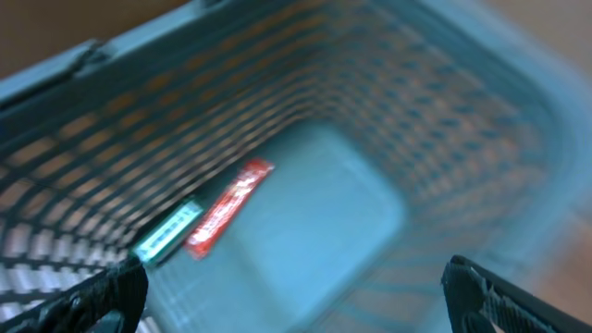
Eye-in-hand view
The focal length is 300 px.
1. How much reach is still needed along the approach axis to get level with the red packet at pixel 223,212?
11.0 inches along the approach axis.
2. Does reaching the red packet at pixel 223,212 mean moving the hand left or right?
Left.
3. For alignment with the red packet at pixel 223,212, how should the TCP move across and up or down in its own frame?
Shift 4.1 inches to the left and 6.7 inches down.
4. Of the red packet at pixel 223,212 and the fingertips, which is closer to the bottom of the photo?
The fingertips are nearer the bottom of the photo than the red packet at pixel 223,212.
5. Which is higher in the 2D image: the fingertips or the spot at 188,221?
The spot at 188,221 is higher in the 2D image.
